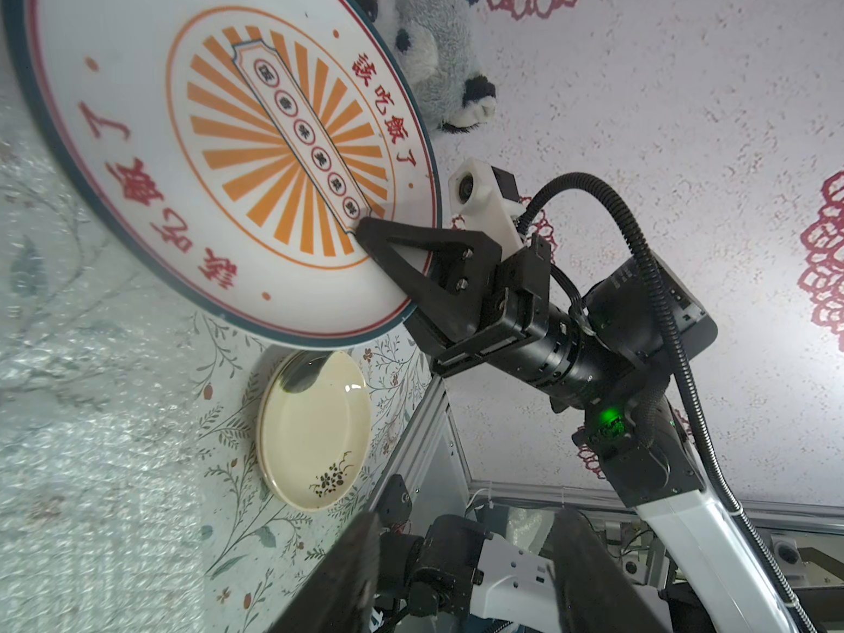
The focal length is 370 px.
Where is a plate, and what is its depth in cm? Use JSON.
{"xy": [230, 120], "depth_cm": 14.9}
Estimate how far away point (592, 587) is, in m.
0.07
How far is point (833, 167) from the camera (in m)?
0.43
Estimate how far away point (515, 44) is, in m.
0.47
